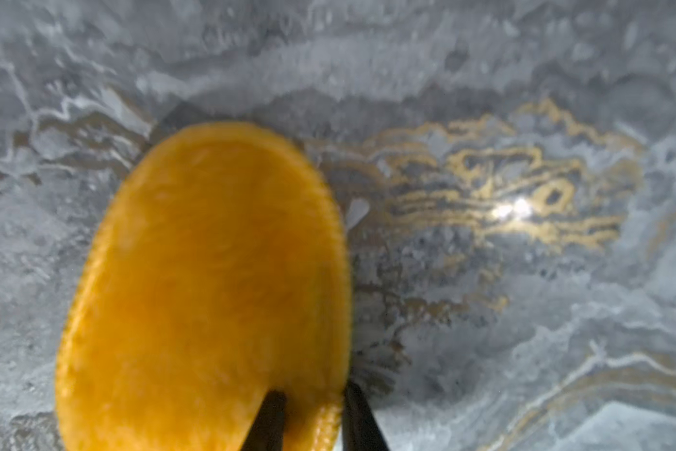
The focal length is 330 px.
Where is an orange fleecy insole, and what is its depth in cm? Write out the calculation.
Location: (209, 313)
Opposite edges: (68, 319), (351, 319)
Apparent size = 351 − 68 = 283 px
Physical size ≈ 8.1 cm
Depth = focal length × physical size ÷ apparent size = 330 × 8.1 ÷ 283 = 9.4 cm
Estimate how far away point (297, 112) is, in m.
0.077
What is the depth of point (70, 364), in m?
0.096
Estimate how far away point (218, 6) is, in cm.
7.3
